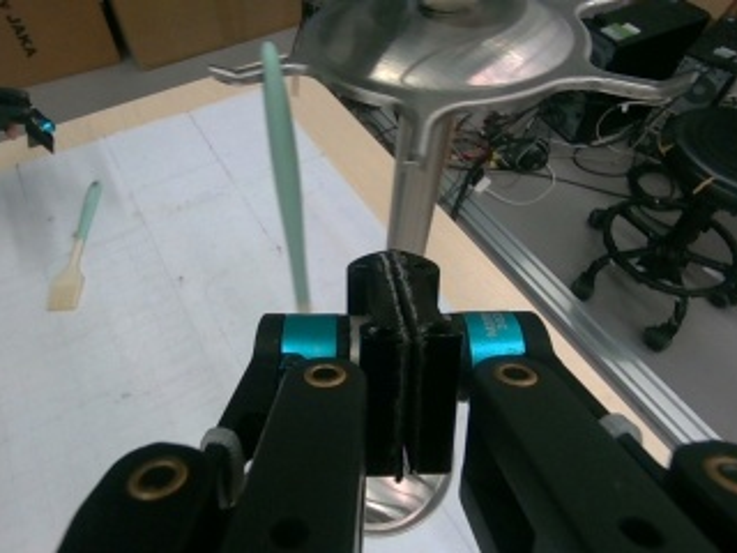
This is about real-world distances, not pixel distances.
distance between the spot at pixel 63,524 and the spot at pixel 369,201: 0.47 meters.
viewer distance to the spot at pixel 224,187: 0.65 meters.
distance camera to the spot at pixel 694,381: 1.23 meters.
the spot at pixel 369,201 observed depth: 0.66 meters.
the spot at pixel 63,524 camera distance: 0.41 meters.
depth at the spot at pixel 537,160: 1.65 meters.
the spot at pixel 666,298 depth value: 1.36 meters.
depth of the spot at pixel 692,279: 1.34 meters.
